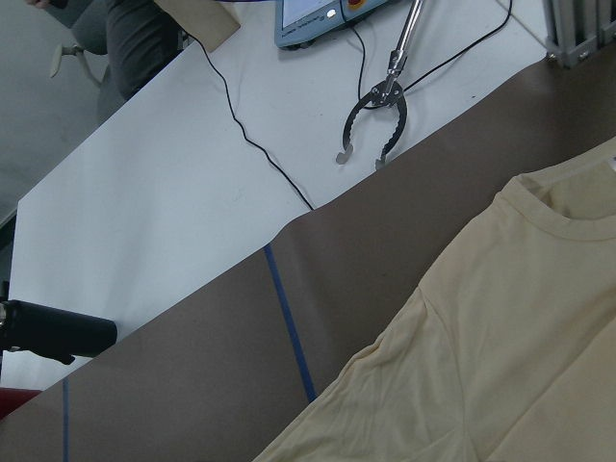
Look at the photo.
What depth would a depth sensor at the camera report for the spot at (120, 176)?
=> 100.3 centimetres
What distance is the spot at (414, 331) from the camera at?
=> 41.7 centimetres
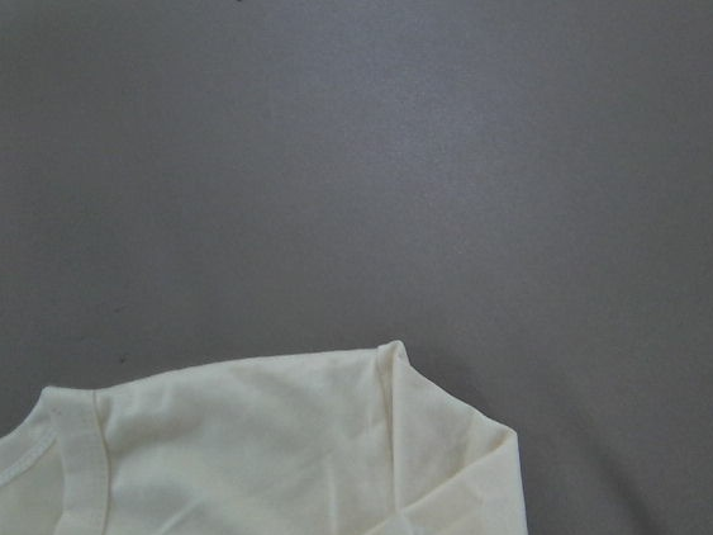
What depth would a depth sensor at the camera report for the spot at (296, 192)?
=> 25.1 centimetres
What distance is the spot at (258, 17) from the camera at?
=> 28.0 centimetres
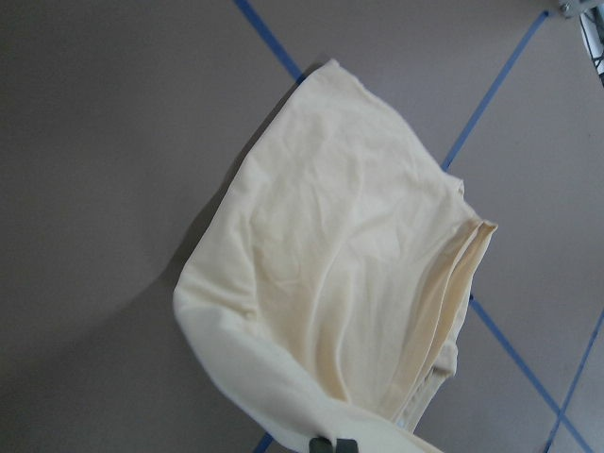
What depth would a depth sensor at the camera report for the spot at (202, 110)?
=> 32.5 centimetres
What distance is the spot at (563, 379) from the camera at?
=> 59.4 centimetres
